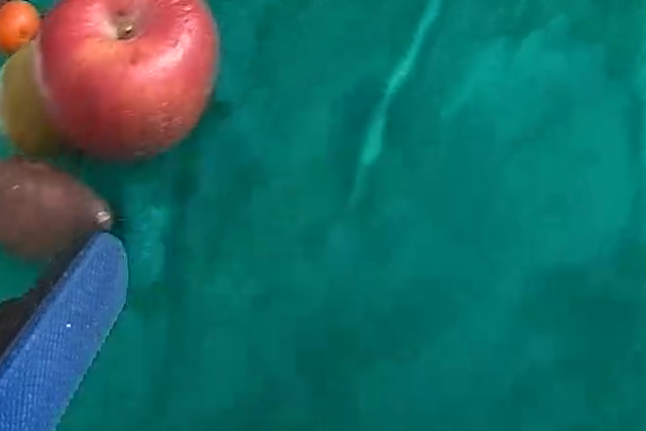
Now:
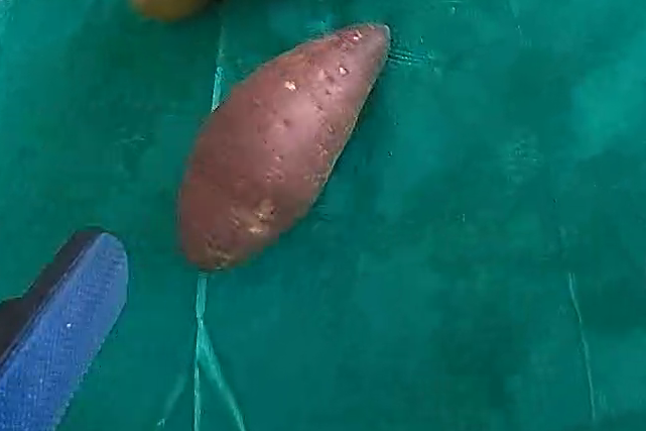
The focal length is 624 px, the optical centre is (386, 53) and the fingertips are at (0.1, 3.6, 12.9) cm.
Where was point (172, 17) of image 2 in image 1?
[37, 158]
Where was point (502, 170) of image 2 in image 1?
[283, 423]
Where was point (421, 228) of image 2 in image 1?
out of view
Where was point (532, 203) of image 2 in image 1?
out of view
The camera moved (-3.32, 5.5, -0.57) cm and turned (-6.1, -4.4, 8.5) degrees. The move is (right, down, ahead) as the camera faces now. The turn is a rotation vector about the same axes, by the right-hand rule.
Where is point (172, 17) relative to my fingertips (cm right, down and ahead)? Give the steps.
In image 1: (37, 158)
Lens distortion: too large to triangulate
Depth by eye ~ 25.1 cm
Right of the camera ~ -9.0 cm
Down from the camera ~ -1.5 cm
From the fingertips = (right, down, depth) - fingertips = (-9.0, -1.5, 25.1) - (0.1, 3.6, 12.9) = (-9.1, -5.1, 12.2) cm
Would closing now pinch that exact spot? no
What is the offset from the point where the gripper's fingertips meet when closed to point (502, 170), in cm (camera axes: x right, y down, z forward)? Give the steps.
In image 1: (283, 423)
Lens distortion: too large to triangulate
Depth by eye ~ 15.9 cm
Right of the camera = (x - centre x) * depth / focal length = (502 - 386) * 15.9 / 624 = 3.0 cm
Down from the camera = (y - centre y) * depth / focal length = (170 - 53) * 15.9 / 624 = 3.0 cm
From the fingertips = (right, down, depth) - fingertips = (3.0, 3.0, 15.9) - (0.1, 3.6, 12.9) = (2.9, -0.6, 3.0) cm
Would closing now pinch that exact spot? no
